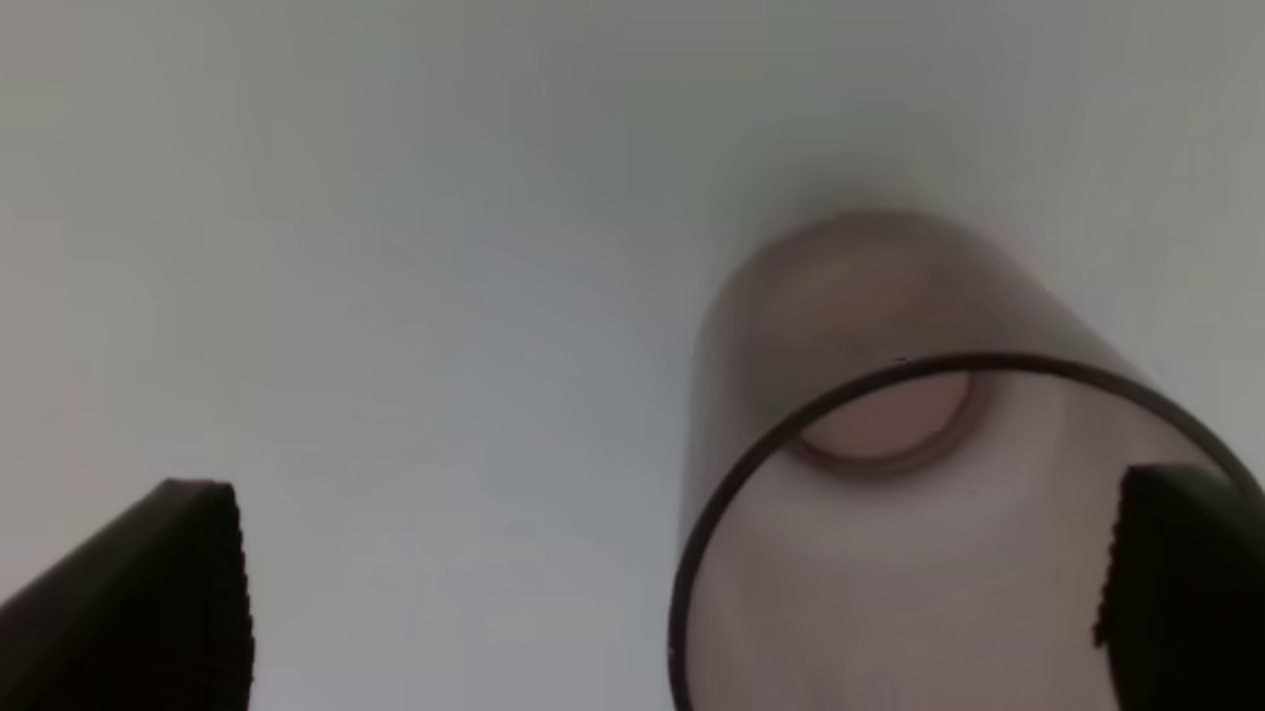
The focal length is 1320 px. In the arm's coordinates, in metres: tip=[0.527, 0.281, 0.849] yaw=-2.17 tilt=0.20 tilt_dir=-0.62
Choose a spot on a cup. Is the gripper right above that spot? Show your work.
Cup: pixel (911, 471)
Spot straight below the gripper: (651, 242)
Offset right in the image ≈ 0.048 m
Offset up in the image ≈ -0.045 m
Image right, in the arm's axes = (cos(yaw), sin(yaw)) = (cos(-2.17), sin(-2.17)) = (-0.564, -0.826)
Image up, in the arm's axes = (-sin(yaw), cos(yaw)) = (0.826, -0.564)
Move = offset right × image right + offset up × image up = 0.048 × (-0.564, -0.826) + (-0.045) × (0.826, -0.564) = (-0.064, -0.014) m
New position = tip + move = (0.527, 0.281) + (-0.064, -0.014) = (0.463, 0.267) m
Length of the move = √((-0.064)² + (-0.014)²) = 0.066 m
Lined up (within 0.02 m)? 0.066 ≥ 0.02, so no
